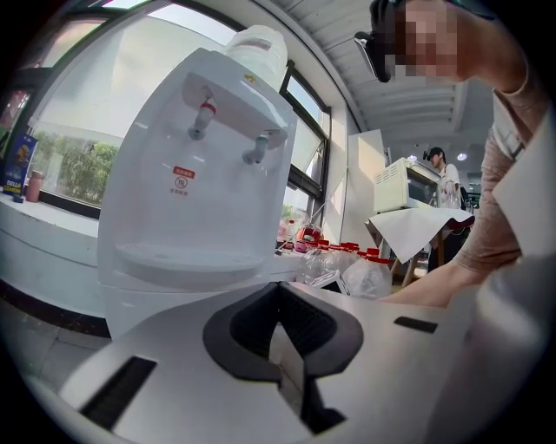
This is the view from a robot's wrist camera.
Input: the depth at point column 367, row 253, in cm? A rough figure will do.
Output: 58 centimetres
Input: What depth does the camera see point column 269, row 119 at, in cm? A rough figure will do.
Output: 24 centimetres
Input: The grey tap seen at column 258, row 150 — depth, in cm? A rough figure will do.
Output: 22 centimetres
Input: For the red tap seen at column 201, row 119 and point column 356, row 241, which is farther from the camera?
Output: point column 356, row 241
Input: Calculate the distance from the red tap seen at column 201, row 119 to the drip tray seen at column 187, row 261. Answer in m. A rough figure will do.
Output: 0.20 metres
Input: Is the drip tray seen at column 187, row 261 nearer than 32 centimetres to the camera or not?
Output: yep
